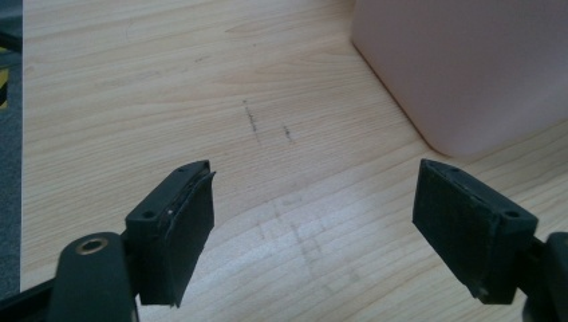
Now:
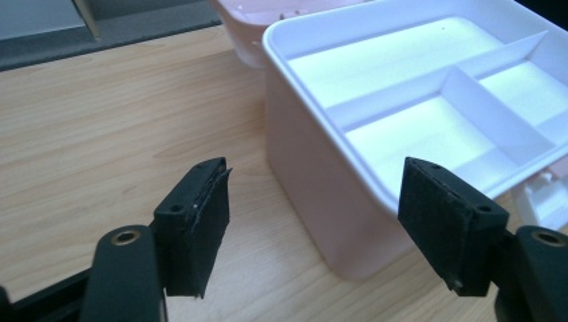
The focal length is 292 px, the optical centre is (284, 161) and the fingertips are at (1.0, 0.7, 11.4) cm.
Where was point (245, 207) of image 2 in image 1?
[328, 83]
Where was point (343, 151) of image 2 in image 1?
out of view
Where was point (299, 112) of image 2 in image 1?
out of view
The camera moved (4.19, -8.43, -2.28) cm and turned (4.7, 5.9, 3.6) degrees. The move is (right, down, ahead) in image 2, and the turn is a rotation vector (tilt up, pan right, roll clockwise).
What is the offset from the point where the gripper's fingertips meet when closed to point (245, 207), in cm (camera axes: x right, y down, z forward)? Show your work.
In image 1: (328, 83)
Lens distortion: small
With the camera's turn undone = (328, 83) rotated by (-4.7, -5.9, -3.6) degrees = (293, 107)
Disparity in y = 107 - 207 = -100 px
Pixels from centre = 107 - 161 = -54 px
Depth = (focal length * move down - pixels from centre * move ahead) / disparity = (292 * (-8.43) - (-54) * (-2.28)) / (-100) = (-2461.56 - 123.12) / (-100) = -2584.68 / (-100) = 25.8 cm
Right of the camera = (x - centre x) * depth / focal length = (245 - 284) * 25.8 / 292 = -3.4 cm
Down from the camera = (y - centre y) * depth / focal length = (207 - 161) * 25.8 / 292 = 4.1 cm
Offset = (right, down, depth) - fingertips = (-3.4, 4.1, 25.8) - (1.0, 0.7, 11.4) = (-4.4, 3.4, 14.4) cm
If I closed now, would that point be between the fingertips? no
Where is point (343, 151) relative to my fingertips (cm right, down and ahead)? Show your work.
In image 1: out of view, so can't triangulate
Estimated depth ≈ 14.0 cm
Right of the camera = (x - centre x) * depth / focal length = (343 - 284) * 14.0 / 292 = 2.8 cm
Down from the camera = (y - centre y) * depth / focal length = (151 - 161) * 14.0 / 292 = -0.5 cm
Offset = (right, down, depth) - fingertips = (2.8, -0.5, 14.0) - (1.0, 0.7, 11.4) = (1.8, -1.2, 2.6) cm
If I closed now, would that point be between the fingertips? no
